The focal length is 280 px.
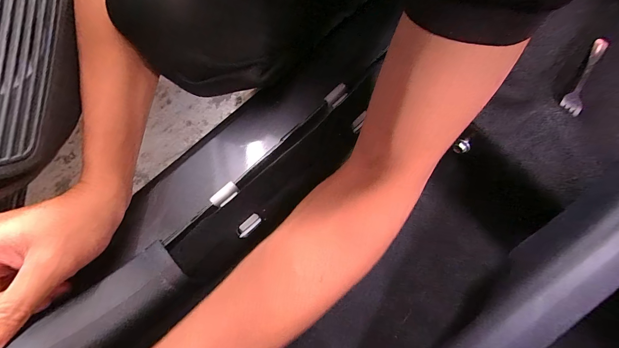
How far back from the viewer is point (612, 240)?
0.765 ft

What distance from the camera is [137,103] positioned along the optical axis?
284mm

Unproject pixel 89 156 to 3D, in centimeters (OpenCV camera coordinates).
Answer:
(-19.8, -1.5, 25.6)

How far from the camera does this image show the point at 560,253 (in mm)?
245

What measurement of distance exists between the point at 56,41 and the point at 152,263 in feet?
0.678

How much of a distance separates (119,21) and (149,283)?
0.227 metres

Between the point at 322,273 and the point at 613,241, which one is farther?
the point at 613,241

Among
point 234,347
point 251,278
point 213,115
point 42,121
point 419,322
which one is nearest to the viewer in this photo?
point 234,347

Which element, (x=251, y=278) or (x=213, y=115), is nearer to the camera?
(x=251, y=278)

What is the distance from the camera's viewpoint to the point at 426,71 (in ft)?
0.549

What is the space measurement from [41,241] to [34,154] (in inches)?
2.70

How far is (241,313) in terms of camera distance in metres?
0.174

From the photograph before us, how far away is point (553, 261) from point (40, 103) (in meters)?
0.449

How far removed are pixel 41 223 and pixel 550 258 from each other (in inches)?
16.40

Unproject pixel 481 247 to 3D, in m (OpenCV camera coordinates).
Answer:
(0.187, 0.079, 0.303)

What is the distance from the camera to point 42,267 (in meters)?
0.204

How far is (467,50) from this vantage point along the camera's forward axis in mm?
161

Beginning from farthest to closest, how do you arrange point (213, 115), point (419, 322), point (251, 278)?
point (213, 115), point (419, 322), point (251, 278)

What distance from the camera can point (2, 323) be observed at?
18.8cm

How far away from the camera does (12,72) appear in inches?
8.19

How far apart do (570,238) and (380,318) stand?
0.634 ft

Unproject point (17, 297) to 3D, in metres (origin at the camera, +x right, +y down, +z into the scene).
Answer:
(-0.200, 0.084, 0.194)
